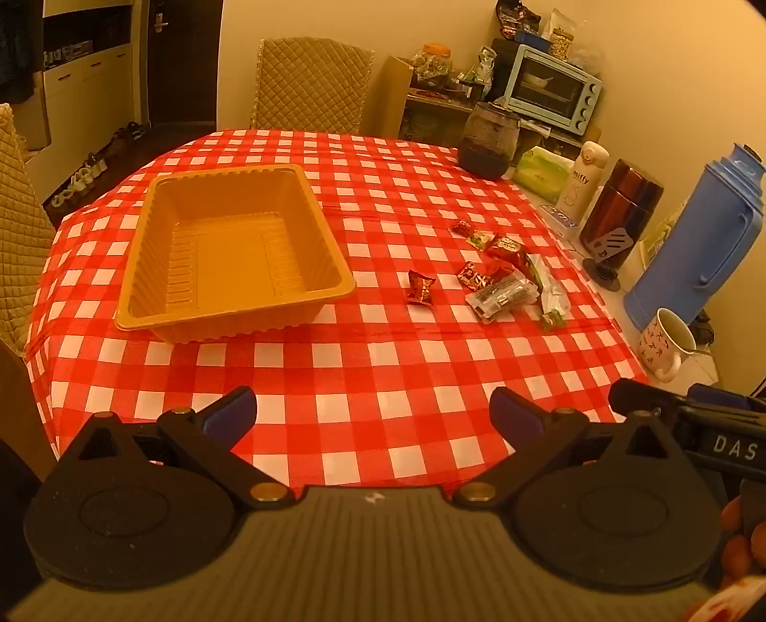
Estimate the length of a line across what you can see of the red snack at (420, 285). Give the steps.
Actual span ≈ 3.6 cm
Edge pixels: (418, 303), (422, 274)
Apparent span = √((422 − 418)² + (303 − 274)²) = 29 px
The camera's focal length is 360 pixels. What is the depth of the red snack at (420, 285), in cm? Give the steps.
Distance = focal length × actual span ÷ apparent span = 360 × 3.6 ÷ 29 = 44.7 cm
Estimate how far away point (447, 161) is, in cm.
77.7
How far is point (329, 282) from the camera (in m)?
0.346
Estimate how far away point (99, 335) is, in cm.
29.5
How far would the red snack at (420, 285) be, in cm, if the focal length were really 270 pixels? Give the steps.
Distance = focal length × actual span ÷ apparent span = 270 × 3.6 ÷ 29 = 33.5 cm
